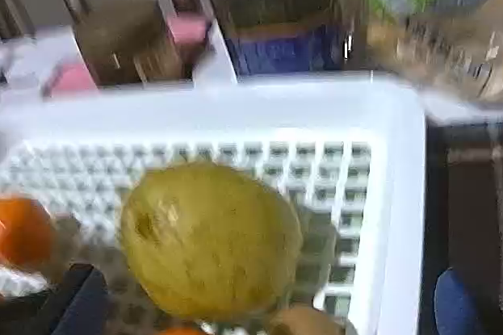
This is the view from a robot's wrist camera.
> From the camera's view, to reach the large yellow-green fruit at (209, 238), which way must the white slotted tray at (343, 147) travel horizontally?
left
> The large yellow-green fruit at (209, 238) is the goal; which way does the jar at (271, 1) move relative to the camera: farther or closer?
closer
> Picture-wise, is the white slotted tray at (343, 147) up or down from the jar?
down
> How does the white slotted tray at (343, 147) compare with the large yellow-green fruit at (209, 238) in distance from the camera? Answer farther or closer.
farther
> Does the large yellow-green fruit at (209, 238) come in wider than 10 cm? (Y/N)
N
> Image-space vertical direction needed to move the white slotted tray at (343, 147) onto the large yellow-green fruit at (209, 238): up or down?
down
